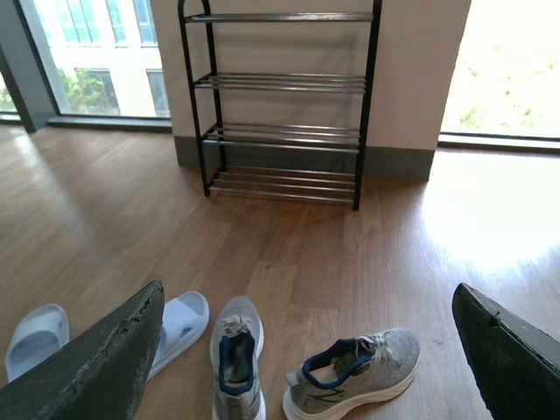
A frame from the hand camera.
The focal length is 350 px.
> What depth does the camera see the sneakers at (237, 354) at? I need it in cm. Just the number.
55.5
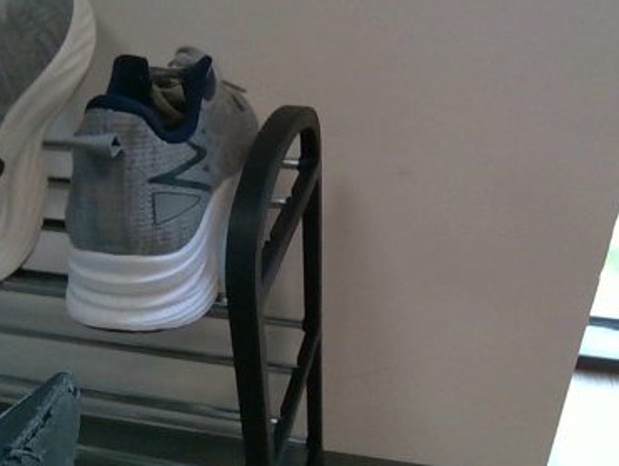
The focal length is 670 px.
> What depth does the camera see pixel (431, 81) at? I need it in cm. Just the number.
51.6
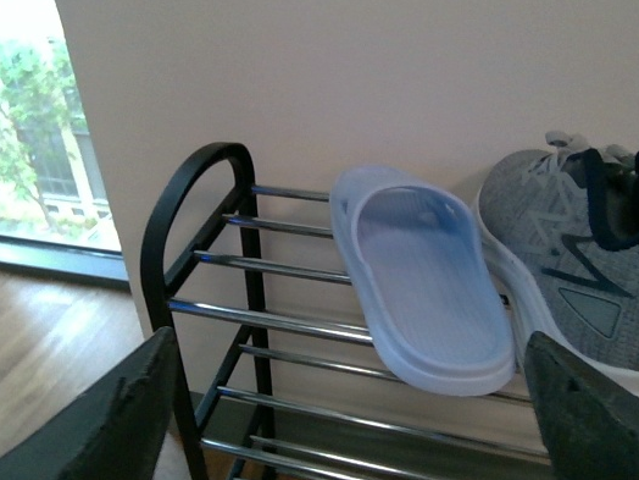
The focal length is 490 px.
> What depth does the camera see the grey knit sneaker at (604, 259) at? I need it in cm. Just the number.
23.2
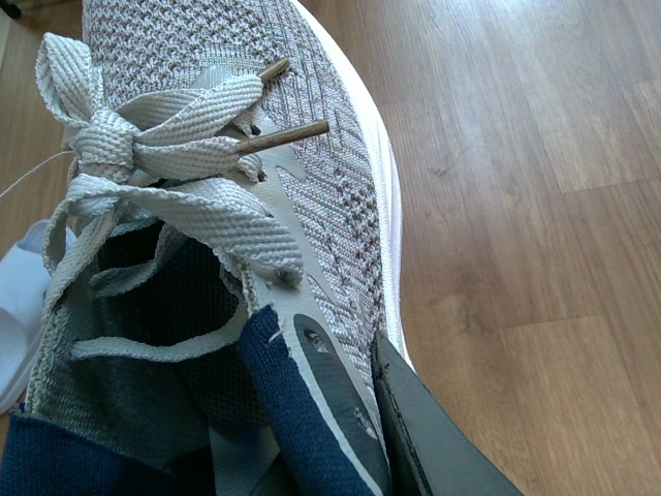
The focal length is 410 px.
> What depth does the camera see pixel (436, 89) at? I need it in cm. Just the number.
57.2
